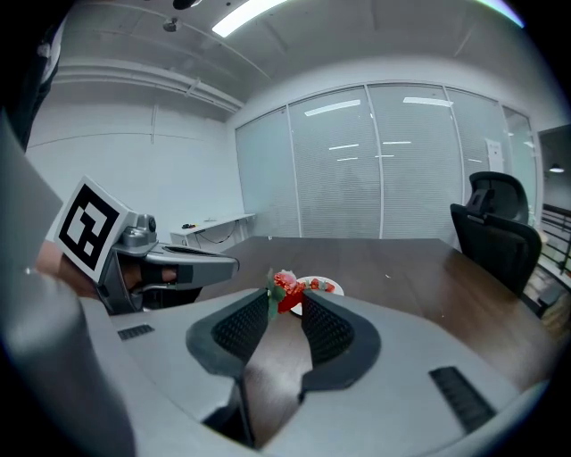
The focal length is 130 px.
Question: Tell me how far into the scene the plate seen at x=338, y=289 sits, measured from the camera. Answer in metres. Number only.
Answer: 0.33

Question: Measure the straight-line distance from point x=188, y=138 to the plate seen at x=338, y=289. Answer in metres. Number only.
Answer: 2.58

Question: How far is point x=168, y=203 from where the picture was taken (metres)? Number only.
Answer: 1.48

Question: Looking at this photo, what's the depth of point x=188, y=138 (metres)? Number only.
Answer: 1.60

